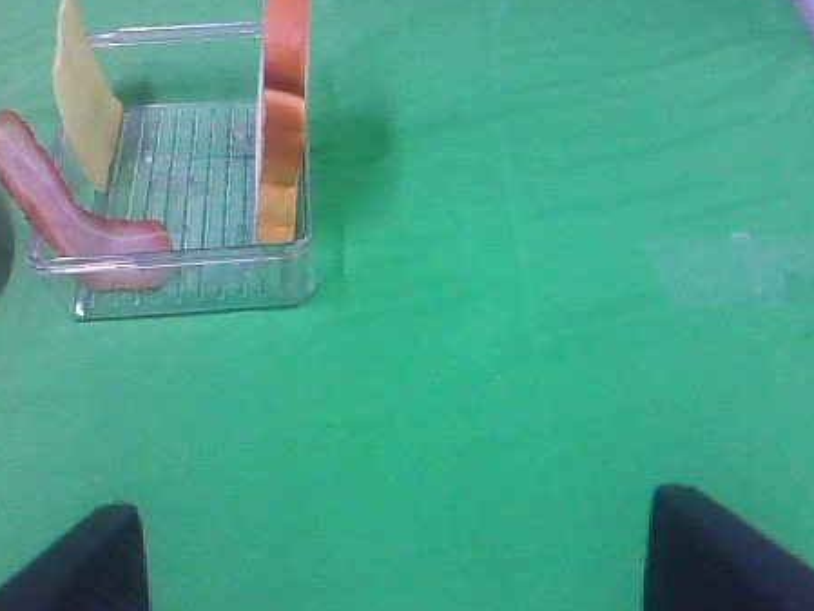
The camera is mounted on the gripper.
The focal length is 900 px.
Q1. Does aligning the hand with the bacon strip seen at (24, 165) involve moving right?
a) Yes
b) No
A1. b) No

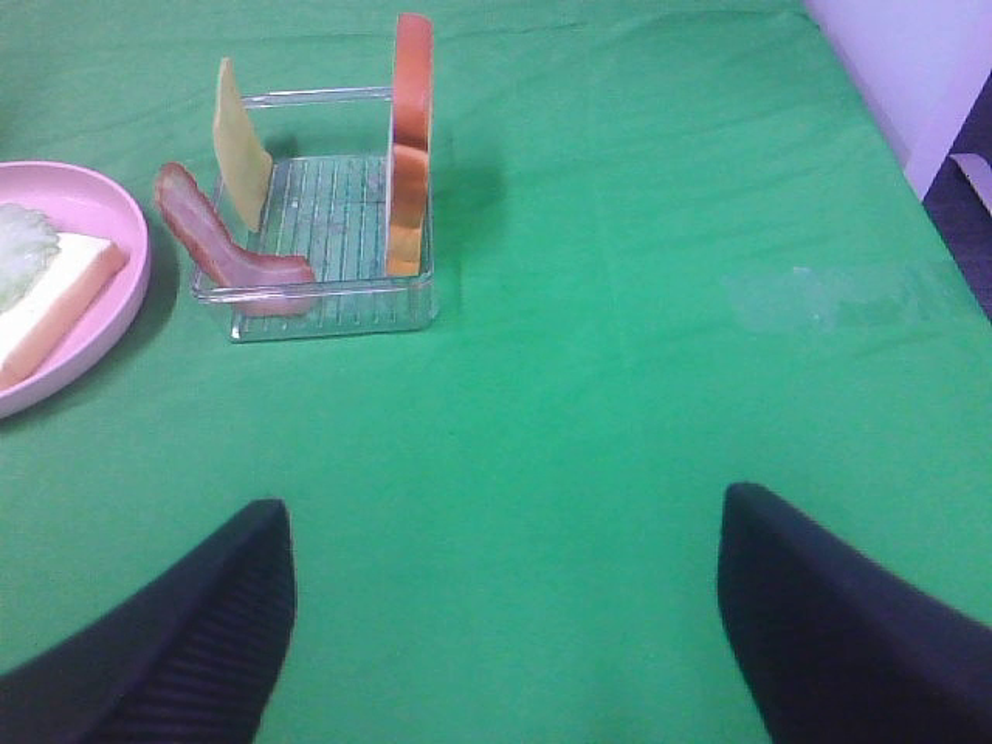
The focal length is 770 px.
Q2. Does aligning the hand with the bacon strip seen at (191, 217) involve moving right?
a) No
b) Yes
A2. a) No

